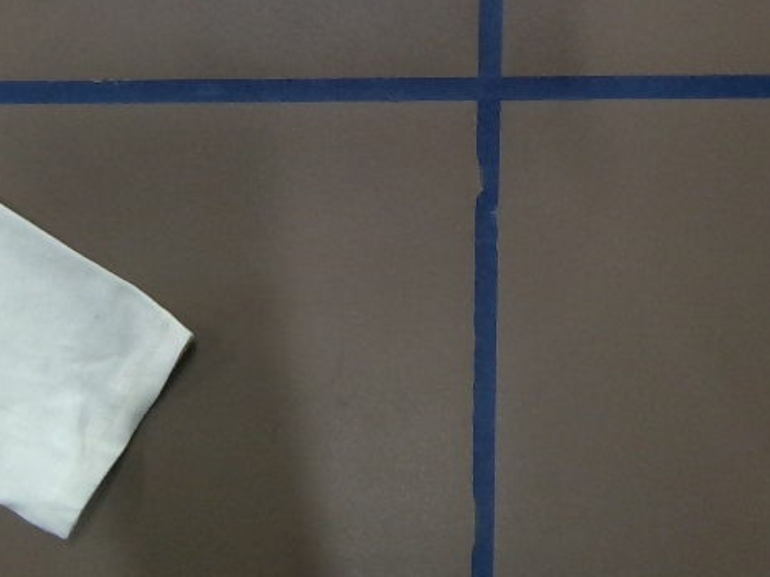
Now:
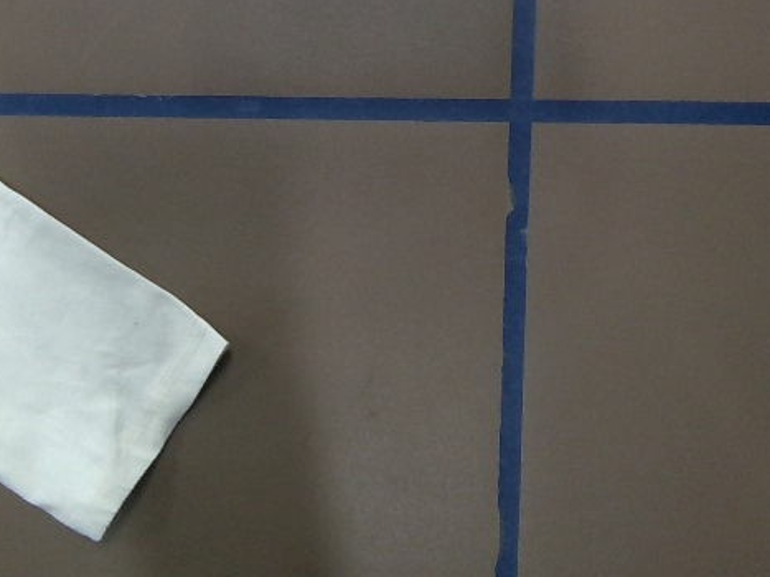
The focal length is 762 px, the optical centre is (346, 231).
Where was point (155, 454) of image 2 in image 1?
[121, 449]
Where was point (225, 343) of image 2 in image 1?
[188, 334]
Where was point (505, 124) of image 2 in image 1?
[473, 102]
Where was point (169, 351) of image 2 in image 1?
[132, 344]
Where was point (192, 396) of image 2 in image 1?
[157, 389]
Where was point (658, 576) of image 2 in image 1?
[636, 559]
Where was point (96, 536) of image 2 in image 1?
[63, 534]
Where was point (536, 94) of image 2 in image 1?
[504, 71]
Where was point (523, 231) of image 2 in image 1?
[493, 212]
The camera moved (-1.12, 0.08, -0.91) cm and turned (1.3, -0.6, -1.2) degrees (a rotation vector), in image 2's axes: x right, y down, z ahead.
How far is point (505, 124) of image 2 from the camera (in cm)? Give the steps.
Same point in image 1: (473, 102)
Lens distortion: small
With the camera's turn undone = (473, 102) rotated by (-1.3, 0.6, 1.2) degrees = (483, 122)
Disparity in x = 483 - 505 = -22 px
Pixels from centre = 483 - 346 = 137 px
Depth = (focal length * move right - pixels from centre * move ahead) / disparity = (762 * (-1.12) - 137 * (-0.91)) / (-22) = (-853.44 - (-124.67)) / (-22) = -728.77 / (-22) = 33.1 cm
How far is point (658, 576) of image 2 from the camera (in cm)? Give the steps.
Same point in image 1: (636, 559)
Lens distortion: small
With the camera's turn undone = (636, 559) rotated by (-1.3, 0.6, 1.2) degrees = (641, 587)
Disparity in x = 641 - 658 = -17 px
Pixels from centre = 641 - 346 = 295 px
Depth = (focal length * move right - pixels from centre * move ahead) / disparity = (762 * (-1.12) - 295 * (-0.91)) / (-17) = (-853.44 - (-268.45)) / (-17) = -584.99 / (-17) = 34.4 cm
